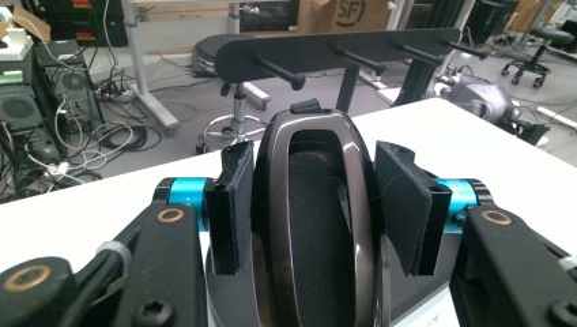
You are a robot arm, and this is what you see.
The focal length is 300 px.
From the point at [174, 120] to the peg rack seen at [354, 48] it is 56.0 inches.
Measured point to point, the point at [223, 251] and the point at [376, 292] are 1.9 inches apart.
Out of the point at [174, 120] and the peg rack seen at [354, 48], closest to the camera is the peg rack seen at [354, 48].
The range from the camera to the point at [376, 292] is 3.5 inches.
